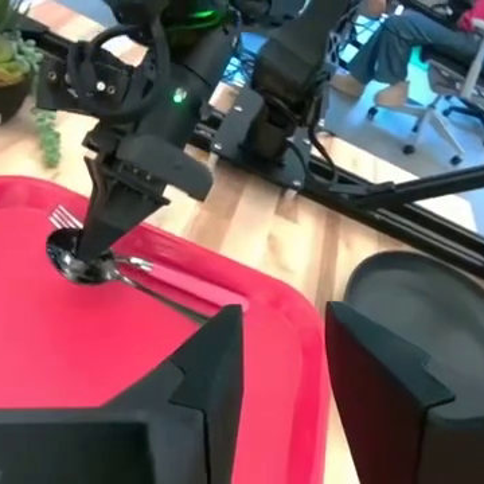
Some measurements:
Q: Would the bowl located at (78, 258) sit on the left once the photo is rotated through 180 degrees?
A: No.
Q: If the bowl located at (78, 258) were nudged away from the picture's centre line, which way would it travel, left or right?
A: Left.
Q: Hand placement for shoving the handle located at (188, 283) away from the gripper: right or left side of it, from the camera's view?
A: Right.
